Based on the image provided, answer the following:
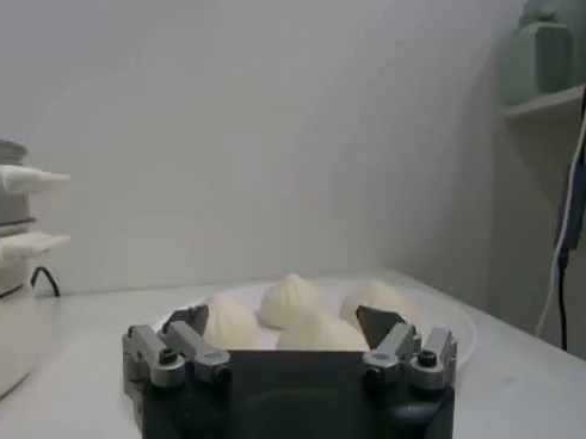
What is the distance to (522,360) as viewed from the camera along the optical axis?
37.6cm

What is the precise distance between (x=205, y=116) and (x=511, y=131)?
1.856 feet

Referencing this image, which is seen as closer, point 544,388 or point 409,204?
point 544,388

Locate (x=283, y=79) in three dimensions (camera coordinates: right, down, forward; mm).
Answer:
(-18, -241, 672)

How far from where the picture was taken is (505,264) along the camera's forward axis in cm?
79.0

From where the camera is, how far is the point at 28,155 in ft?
2.038

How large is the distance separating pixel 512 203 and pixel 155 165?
2.200 ft

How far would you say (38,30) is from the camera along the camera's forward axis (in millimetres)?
601

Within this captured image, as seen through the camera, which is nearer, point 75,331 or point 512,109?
point 75,331

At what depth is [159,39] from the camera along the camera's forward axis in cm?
63.0

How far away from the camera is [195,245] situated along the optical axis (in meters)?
0.682

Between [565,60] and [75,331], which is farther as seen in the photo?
[565,60]

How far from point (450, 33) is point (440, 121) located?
0.151 meters

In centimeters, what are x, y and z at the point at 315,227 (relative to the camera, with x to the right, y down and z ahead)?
(3.9, 1.4, 71.5)

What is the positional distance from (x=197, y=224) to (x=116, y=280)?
0.173m

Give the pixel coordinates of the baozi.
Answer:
(293,302)

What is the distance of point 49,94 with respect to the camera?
621mm

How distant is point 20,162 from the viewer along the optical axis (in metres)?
0.352
